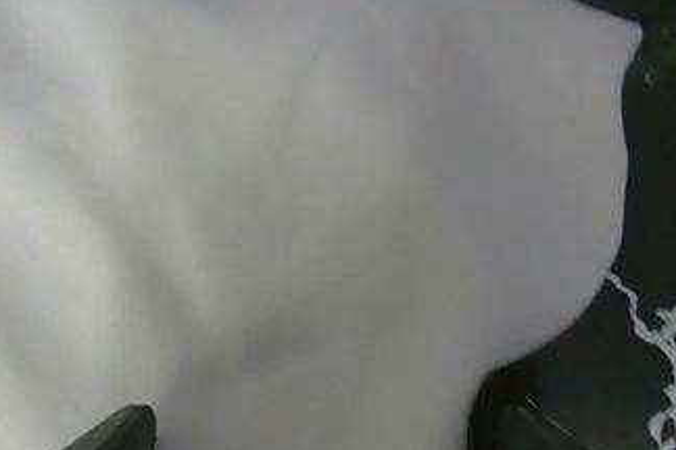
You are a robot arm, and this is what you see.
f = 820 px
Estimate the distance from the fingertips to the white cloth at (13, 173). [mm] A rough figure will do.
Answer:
77mm.
